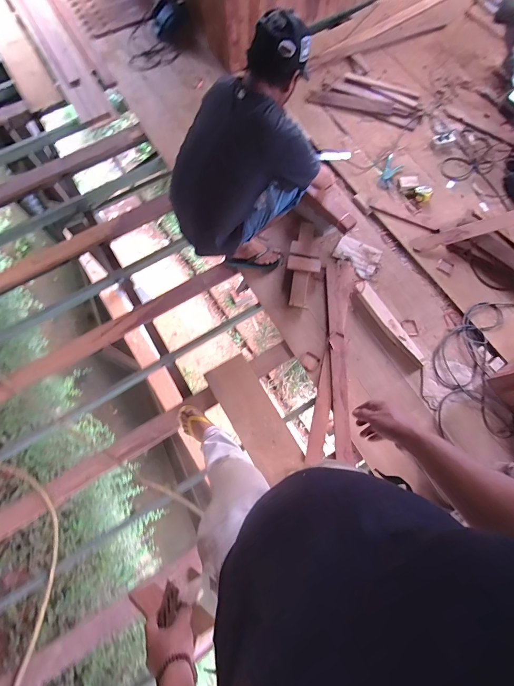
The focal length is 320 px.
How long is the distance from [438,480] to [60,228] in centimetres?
244.8

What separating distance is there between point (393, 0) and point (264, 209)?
1928 millimetres

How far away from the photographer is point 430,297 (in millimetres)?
1465

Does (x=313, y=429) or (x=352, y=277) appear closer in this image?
(x=313, y=429)

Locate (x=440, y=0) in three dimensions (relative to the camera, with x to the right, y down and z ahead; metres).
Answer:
(1.084, -2.021, 1.866)

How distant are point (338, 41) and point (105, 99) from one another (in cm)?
147.0

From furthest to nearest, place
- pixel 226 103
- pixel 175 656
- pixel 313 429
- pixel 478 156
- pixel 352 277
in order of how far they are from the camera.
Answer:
pixel 478 156 > pixel 352 277 > pixel 313 429 > pixel 226 103 > pixel 175 656

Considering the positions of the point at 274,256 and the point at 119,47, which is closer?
the point at 274,256

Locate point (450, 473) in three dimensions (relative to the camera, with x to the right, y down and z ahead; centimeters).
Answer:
(29.6, 20.0, 48.3)

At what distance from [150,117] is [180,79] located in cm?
31.2

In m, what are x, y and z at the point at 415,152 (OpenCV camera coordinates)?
(0.828, -0.993, 1.648)

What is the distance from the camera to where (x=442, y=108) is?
5.850 ft

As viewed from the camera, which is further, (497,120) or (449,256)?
(497,120)

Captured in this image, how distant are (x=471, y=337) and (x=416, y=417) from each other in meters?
0.45

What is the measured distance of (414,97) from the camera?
170.4 cm

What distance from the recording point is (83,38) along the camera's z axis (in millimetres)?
1928

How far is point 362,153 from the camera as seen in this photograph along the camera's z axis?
66.08 inches

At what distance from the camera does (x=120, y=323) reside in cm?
146.6

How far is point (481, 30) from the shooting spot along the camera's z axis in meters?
1.77

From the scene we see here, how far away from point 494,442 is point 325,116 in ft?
5.93

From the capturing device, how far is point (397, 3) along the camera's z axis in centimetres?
194.2

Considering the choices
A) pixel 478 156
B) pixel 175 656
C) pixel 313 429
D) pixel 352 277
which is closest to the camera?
pixel 175 656

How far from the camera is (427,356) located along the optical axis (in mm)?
1367
